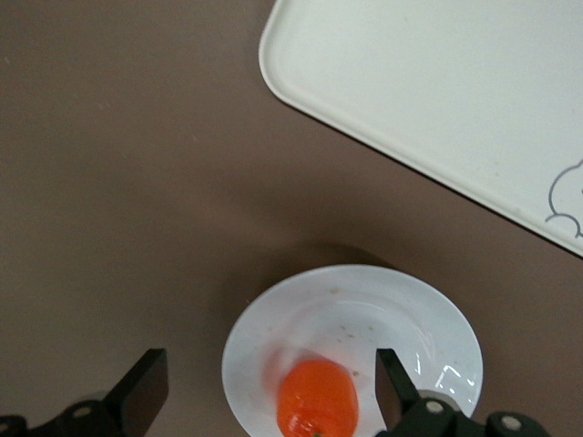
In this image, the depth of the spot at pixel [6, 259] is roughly 32.7 cm.
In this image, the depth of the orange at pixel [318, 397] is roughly 29.4 cm.
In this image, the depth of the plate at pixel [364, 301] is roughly 30.5 cm.
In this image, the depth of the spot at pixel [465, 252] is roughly 29.9 cm.
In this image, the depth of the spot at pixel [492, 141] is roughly 26.8 cm.
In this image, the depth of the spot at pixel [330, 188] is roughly 29.0 cm.
